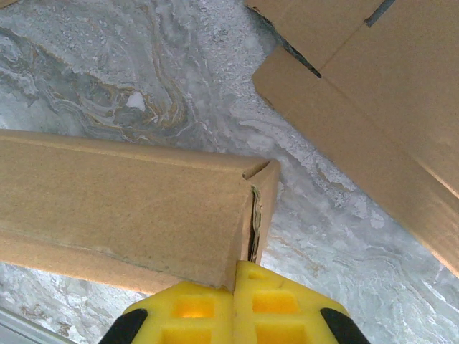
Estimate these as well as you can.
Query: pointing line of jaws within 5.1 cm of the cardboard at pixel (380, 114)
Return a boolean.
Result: false
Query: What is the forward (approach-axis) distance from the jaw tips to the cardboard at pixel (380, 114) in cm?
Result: Along the gripper's pointing direction, the cardboard at pixel (380, 114) lies ahead of the fingertips by 15.9 cm.
